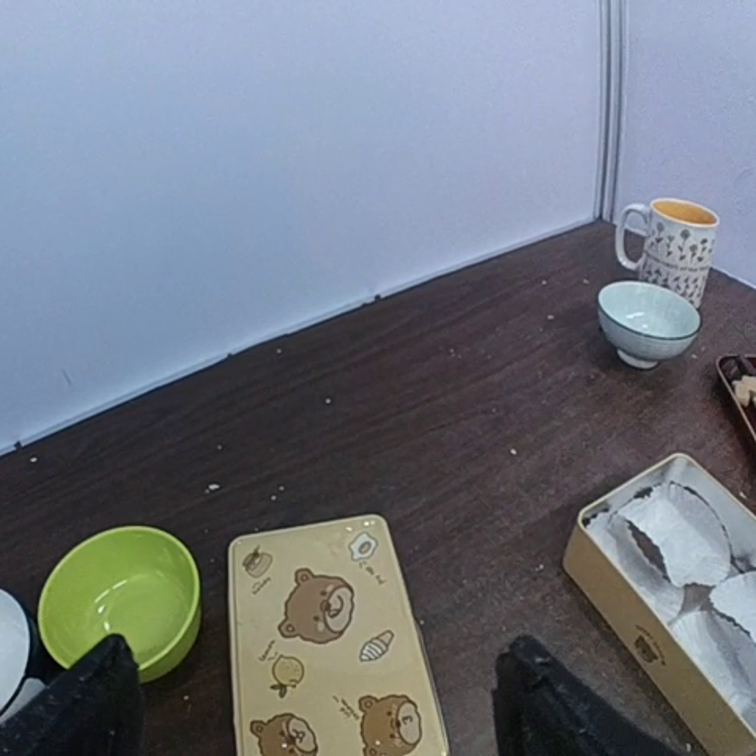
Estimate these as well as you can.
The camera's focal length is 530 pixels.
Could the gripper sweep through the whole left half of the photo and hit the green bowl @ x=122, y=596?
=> yes
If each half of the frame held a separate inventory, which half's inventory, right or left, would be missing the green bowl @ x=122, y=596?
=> right
